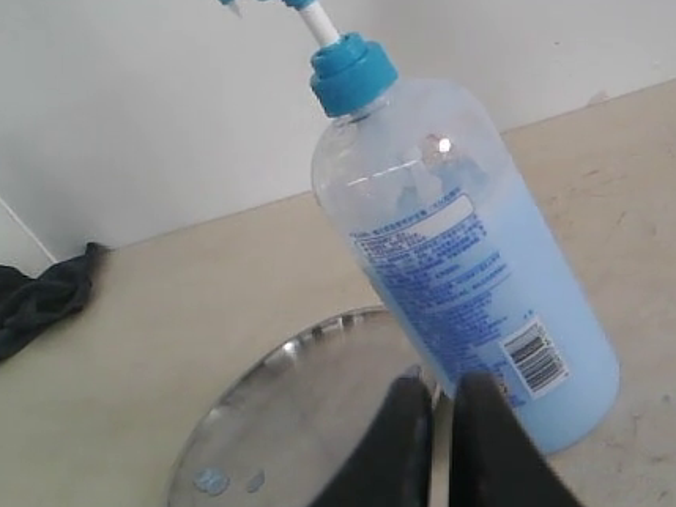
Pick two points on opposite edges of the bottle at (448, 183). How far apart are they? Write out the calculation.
Physical size ≈ 8.1 cm
Endpoints: (347, 242), (507, 150)
Size in the image = √((507 - 347)² + (242 - 150)²) = 185 px
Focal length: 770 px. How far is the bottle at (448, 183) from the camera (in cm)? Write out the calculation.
Depth = focal length × physical size / size in the image = 770 × 8.1 / 185 = 33.7 cm
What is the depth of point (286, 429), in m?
0.521
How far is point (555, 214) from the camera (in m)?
0.577
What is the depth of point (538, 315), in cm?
35.2
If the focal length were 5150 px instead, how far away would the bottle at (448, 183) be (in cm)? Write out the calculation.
Depth = focal length × physical size / size in the image = 5150 × 8.1 / 185 = 225.5 cm
